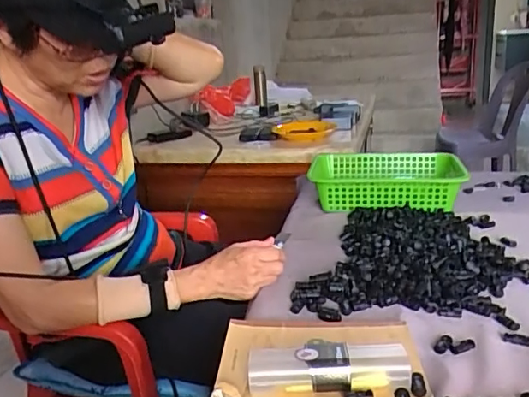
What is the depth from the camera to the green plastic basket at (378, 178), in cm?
102.9
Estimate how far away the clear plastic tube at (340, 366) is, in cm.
49.6
